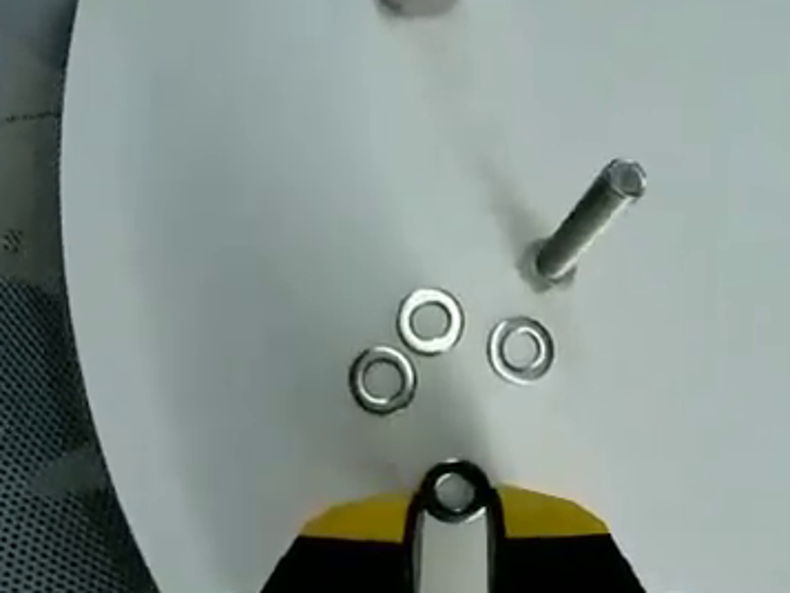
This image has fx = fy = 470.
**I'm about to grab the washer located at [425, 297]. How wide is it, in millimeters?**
20 mm.

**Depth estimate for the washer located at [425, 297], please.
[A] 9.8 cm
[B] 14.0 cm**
B

